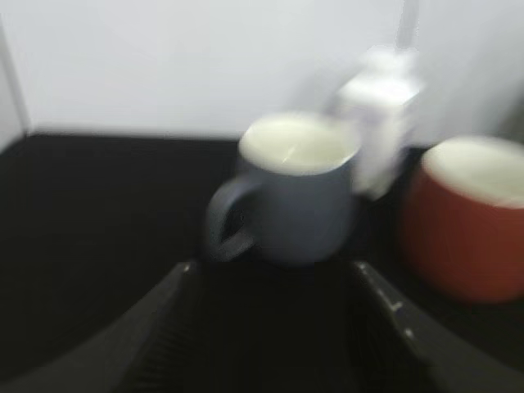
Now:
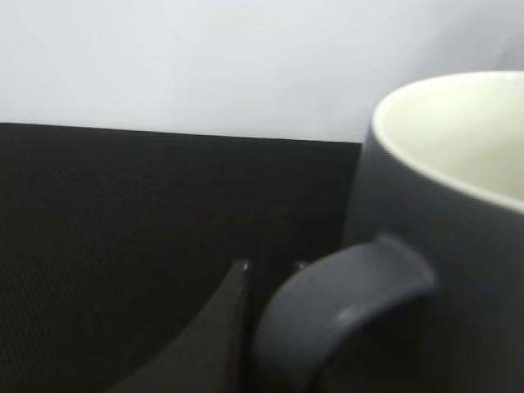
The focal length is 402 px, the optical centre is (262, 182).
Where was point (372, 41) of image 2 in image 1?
[272, 83]
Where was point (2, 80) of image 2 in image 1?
[63, 107]
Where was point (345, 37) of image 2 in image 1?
[258, 81]
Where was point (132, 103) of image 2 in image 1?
[139, 118]
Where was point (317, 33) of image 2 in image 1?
[242, 79]
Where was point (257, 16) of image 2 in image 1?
[209, 71]
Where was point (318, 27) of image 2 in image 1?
[243, 76]
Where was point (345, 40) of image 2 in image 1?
[258, 82]
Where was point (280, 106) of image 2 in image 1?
[225, 118]
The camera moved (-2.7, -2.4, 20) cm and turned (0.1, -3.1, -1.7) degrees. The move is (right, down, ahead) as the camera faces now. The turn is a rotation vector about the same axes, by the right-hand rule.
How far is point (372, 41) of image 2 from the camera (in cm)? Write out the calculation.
In image 1: (272, 83)
Lens distortion: small
Without the rotation = (272, 83) rotated by (-0.1, 3.1, 1.7) degrees = (297, 84)
Shift in x = 297 - 372 = -75 px
Pixels from centre = 297 - 262 = 35 px
Depth = (focal length · move right - pixels from centre · move ahead) / shift = (402 · (-2.7) - 35 · 20) / (-75) = (-1085.4 - 700) / (-75) = -1785.4 / (-75) = 23.8 cm
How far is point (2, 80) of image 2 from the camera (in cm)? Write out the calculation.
In image 1: (63, 107)
Lens distortion: small
Without the rotation = (63, 107) rotated by (-0.1, 3.1, 1.7) degrees = (92, 104)
Shift in x = 92 - 2 = 90 px
Pixels from centre = 92 - 262 = -170 px
Depth = (focal length · move right - pixels from centre · move ahead) / shift = (402 · (-2.7) - (-170) · 20) / 90 = (-1085.4 - (-3400)) / 90 = 2314.6 / 90 = 25.7 cm
